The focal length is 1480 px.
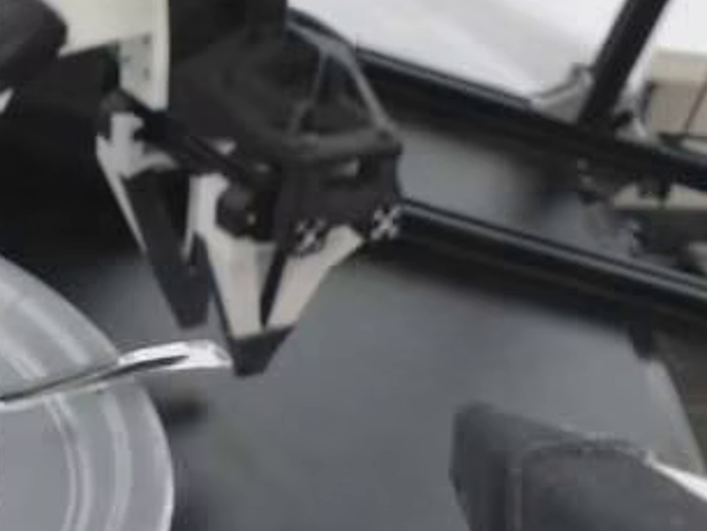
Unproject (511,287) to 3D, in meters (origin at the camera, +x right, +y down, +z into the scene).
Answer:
(0.076, 0.011, 0.722)

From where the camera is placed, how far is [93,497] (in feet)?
1.61

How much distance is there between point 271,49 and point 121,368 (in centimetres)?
14.1

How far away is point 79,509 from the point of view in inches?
19.07

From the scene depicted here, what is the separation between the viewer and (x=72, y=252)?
2.015ft

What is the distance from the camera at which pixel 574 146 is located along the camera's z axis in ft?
2.83

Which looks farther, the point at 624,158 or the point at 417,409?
the point at 624,158

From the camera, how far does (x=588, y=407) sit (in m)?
0.66

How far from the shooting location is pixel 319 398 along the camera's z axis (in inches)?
23.33

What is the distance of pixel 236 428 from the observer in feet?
1.83

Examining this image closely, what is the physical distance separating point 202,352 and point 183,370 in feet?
0.04

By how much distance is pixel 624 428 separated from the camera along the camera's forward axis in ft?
2.15

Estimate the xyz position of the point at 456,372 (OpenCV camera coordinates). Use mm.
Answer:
(44, 47, 643)

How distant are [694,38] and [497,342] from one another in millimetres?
375

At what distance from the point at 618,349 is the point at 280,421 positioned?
0.682 feet

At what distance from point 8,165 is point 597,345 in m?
0.29

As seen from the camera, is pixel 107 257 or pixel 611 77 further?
pixel 611 77

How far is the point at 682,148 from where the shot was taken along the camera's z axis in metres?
0.89

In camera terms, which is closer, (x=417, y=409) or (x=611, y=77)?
(x=417, y=409)

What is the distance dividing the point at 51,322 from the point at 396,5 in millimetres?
450

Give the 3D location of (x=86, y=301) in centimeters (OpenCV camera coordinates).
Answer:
(-10.7, 1.4, 59.1)
